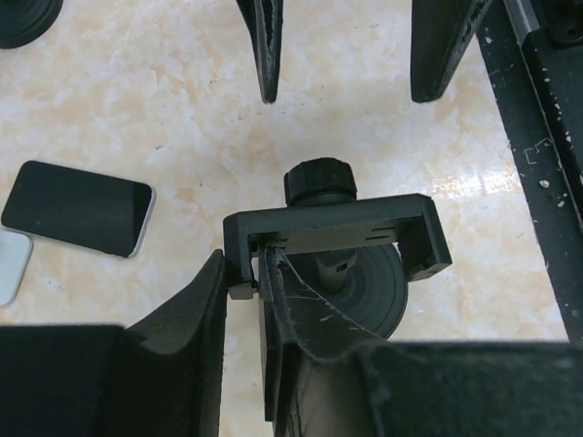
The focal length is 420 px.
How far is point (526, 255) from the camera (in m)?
0.315
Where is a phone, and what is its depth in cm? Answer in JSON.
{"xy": [76, 207], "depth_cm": 39.3}
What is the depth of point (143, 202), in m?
0.382
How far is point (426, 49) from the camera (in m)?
0.163
